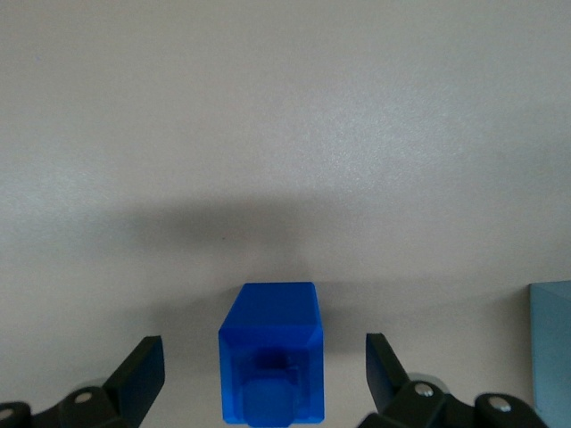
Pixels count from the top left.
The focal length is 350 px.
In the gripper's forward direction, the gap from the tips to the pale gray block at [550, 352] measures 36 mm.
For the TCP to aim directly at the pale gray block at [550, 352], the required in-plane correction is 158 mm to the right and 30 mm down.
